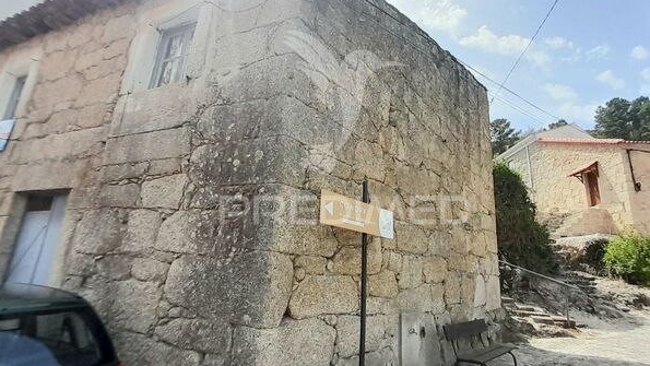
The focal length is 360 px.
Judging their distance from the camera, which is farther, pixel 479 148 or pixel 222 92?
pixel 479 148

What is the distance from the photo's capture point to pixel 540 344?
5.60 m

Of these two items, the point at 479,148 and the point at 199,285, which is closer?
the point at 199,285

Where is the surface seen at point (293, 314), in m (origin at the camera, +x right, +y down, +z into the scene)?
(-0.19, 0.82, 2.31)

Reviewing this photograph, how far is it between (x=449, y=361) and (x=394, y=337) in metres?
1.23

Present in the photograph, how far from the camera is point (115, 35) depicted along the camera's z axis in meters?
3.91

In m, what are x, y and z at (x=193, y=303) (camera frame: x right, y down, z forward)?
(-0.85, 0.78, 2.42)

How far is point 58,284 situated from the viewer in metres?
3.28

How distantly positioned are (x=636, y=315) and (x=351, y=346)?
903 centimetres

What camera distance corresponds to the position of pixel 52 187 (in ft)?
12.3

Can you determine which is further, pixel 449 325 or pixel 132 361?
pixel 449 325

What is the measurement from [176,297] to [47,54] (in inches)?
155

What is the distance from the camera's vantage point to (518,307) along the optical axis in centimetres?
709

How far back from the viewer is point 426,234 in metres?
3.77

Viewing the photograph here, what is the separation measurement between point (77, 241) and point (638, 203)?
1820cm

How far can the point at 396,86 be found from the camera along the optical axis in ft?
11.9

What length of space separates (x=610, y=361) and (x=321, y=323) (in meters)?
4.64

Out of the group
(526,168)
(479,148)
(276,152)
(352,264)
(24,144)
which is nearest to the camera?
(276,152)

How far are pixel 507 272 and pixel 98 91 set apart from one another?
8.68 metres

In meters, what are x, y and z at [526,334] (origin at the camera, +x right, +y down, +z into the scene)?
(3.52, 2.64, 6.14)

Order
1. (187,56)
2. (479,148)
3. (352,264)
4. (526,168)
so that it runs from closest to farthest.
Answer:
(352,264) → (187,56) → (479,148) → (526,168)

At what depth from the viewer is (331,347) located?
2.55 metres

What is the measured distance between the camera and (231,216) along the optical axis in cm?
242
